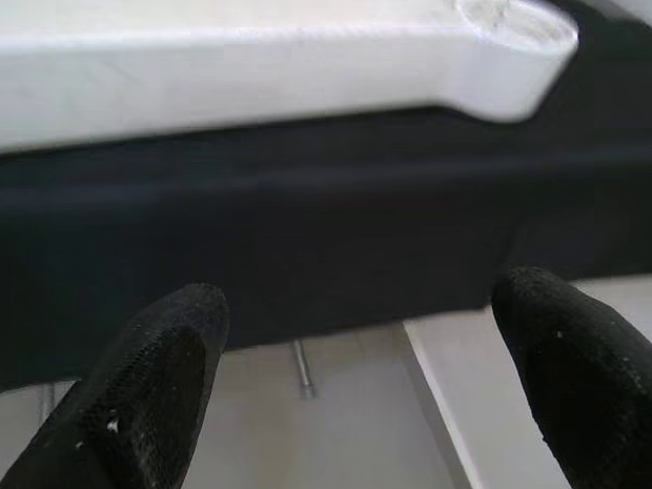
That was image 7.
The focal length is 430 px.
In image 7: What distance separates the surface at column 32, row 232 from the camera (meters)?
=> 0.161 m
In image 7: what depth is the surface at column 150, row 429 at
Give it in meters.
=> 0.064 m
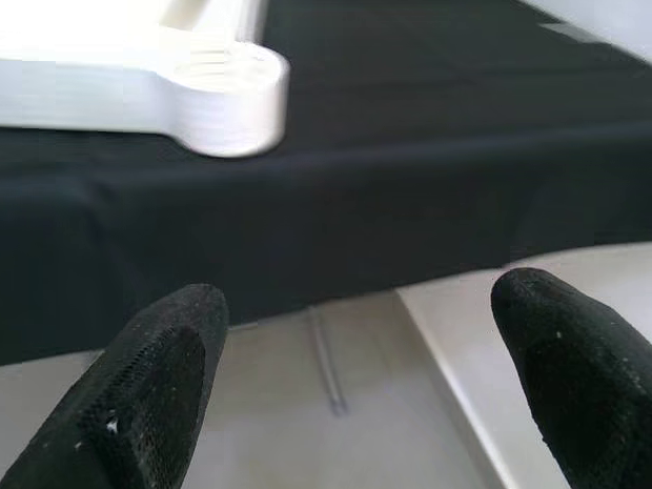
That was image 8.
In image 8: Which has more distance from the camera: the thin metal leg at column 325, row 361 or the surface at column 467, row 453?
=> The thin metal leg at column 325, row 361
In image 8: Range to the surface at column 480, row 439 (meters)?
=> 0.972 m
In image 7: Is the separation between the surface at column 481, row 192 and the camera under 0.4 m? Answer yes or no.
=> Yes
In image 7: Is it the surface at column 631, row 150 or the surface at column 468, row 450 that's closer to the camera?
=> The surface at column 631, row 150
